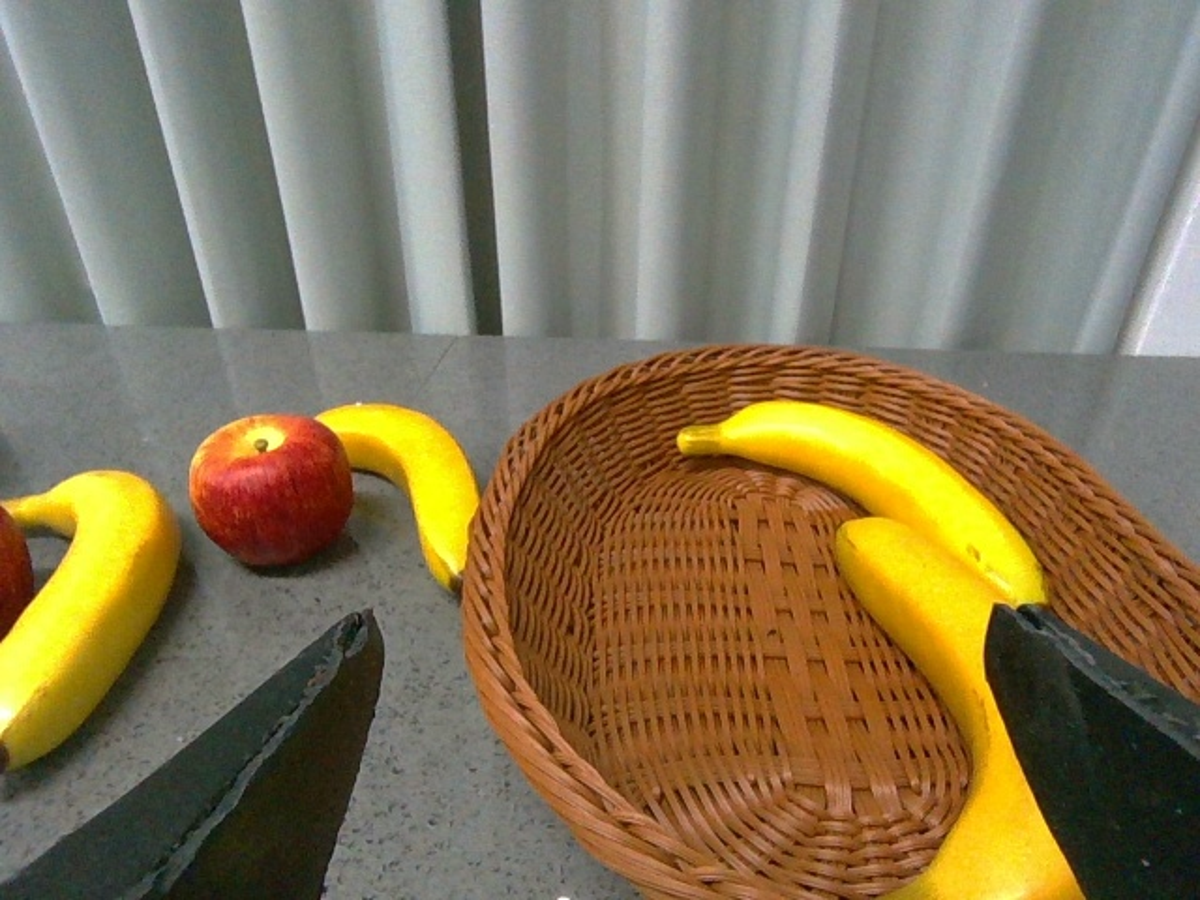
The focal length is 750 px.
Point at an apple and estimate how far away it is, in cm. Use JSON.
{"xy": [269, 477], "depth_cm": 33.0}
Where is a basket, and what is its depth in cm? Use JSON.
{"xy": [689, 685], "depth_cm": 28.1}
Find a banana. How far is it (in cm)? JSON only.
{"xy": [94, 610], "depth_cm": 28.6}
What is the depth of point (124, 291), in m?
0.64
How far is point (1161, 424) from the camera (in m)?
0.50
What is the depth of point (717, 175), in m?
0.60
